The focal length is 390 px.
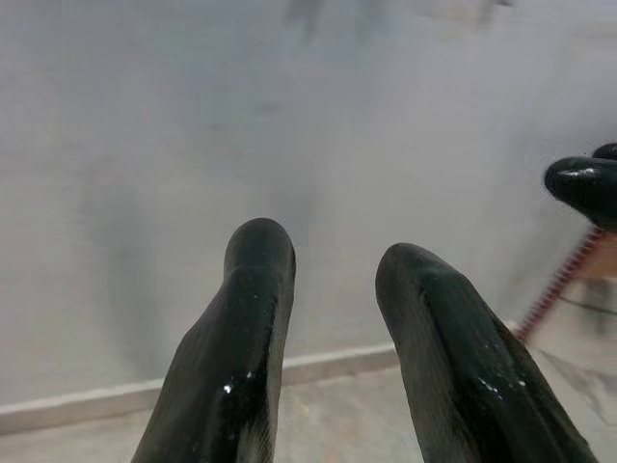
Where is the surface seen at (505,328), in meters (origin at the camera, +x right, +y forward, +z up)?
(0.034, 0.068, -0.017)

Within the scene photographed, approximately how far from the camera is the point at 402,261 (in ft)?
0.297

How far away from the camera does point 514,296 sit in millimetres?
962

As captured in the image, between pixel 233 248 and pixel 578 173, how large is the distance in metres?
0.218

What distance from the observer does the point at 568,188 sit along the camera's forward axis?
0.221 meters

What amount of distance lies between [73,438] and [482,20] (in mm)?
1052

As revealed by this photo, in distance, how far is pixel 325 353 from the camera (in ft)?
2.948

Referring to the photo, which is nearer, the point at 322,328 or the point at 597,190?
the point at 597,190

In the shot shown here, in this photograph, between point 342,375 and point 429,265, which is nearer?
point 429,265

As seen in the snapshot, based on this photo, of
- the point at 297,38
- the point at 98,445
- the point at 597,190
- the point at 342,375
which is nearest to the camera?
the point at 597,190

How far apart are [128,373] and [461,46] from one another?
2.733 feet

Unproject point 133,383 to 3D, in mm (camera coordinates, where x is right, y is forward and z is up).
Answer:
(-369, 811, -318)

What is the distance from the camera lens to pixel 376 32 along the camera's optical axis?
485mm

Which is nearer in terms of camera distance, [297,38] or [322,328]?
[297,38]

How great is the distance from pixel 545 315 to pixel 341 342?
0.572 m

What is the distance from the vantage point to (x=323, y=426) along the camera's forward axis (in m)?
0.861

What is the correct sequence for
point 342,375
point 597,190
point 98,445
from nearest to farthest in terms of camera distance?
point 597,190 → point 98,445 → point 342,375

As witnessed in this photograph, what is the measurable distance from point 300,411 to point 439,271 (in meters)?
0.899

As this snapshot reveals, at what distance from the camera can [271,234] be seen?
0.088m

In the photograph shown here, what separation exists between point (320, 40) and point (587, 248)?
2.646 ft

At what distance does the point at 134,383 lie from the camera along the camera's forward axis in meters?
0.812

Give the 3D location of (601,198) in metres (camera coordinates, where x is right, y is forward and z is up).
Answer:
(0.156, 0.207, 0.018)

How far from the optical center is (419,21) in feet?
1.609
